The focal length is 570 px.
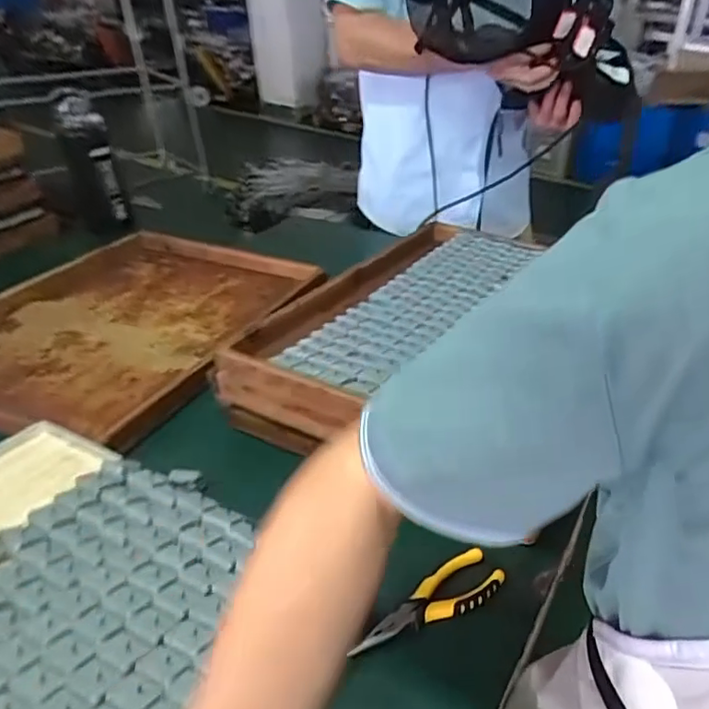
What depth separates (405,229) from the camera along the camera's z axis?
1.231 metres

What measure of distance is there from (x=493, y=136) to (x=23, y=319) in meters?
0.843

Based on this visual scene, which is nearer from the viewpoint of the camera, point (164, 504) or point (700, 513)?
point (700, 513)

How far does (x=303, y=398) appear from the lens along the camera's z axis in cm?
59.6

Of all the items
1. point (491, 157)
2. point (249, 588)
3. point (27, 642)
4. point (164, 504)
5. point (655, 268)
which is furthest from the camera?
point (491, 157)

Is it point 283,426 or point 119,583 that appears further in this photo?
point 283,426

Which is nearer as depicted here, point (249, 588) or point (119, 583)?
point (249, 588)

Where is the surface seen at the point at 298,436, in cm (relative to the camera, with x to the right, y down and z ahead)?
(-5.8, 9.3, 63.0)

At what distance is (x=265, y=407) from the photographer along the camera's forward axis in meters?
0.643

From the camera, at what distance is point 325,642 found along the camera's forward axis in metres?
0.290

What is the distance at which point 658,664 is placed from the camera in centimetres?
23.8

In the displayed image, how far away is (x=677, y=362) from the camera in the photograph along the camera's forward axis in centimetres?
16.7

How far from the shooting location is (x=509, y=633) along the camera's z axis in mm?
452

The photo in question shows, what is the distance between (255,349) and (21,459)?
0.250 m

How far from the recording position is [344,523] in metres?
0.318

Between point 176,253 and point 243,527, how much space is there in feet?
2.340

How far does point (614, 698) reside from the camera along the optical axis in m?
0.302

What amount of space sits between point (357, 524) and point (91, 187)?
1413mm

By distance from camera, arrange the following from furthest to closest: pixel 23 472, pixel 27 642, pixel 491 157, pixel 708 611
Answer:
pixel 491 157
pixel 23 472
pixel 27 642
pixel 708 611

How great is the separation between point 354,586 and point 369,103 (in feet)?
3.235

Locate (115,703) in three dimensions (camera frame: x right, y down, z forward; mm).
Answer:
(-157, 232, 373)

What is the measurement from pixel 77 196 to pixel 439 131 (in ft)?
2.970

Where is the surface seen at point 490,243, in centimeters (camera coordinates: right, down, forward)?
(21.3, -16.7, 88.0)
